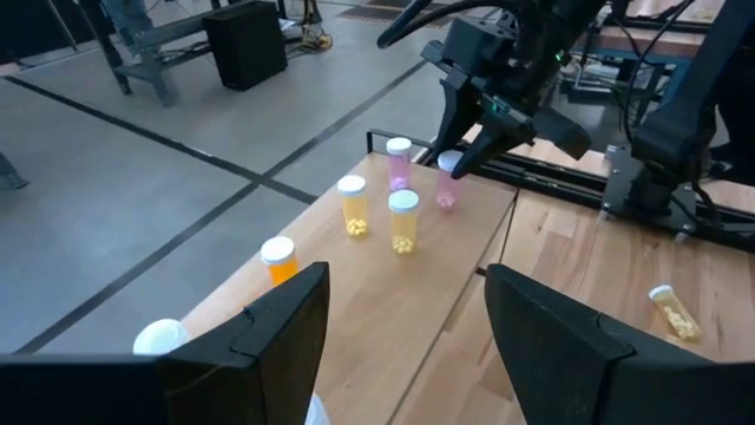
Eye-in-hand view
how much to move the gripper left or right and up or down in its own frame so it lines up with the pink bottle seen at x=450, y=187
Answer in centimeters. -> right 6.5 centimeters and down 5.7 centimeters
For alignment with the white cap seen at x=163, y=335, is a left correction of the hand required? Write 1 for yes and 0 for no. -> 1
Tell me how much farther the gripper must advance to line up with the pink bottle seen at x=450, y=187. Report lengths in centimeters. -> around 30.6 centimeters
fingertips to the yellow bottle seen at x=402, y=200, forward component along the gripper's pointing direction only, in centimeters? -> around 22.9 centimeters
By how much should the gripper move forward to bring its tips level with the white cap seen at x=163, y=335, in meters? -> around 0.110 meters
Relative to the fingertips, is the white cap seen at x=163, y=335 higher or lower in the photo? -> lower
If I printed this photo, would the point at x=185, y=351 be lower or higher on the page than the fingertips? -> lower
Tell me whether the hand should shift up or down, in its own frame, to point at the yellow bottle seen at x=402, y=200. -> down
